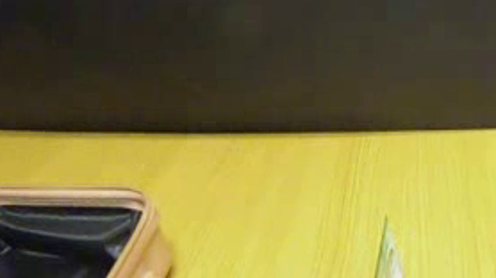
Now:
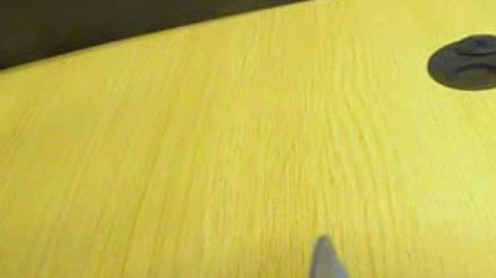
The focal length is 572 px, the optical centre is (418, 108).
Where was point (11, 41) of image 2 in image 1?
[321, 115]
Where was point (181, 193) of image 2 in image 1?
[493, 241]
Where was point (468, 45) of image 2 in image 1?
out of view
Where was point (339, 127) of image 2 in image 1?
out of view
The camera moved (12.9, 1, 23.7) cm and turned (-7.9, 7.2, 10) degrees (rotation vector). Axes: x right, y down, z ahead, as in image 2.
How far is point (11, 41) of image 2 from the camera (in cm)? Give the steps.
Match in image 1: (321, 115)
Lens distortion: too large to triangulate
Estimated depth ≈ 36.2 cm
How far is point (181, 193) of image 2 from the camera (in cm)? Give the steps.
Match in image 1: (493, 241)
Lens distortion: too large to triangulate
Estimated depth ≈ 24.8 cm
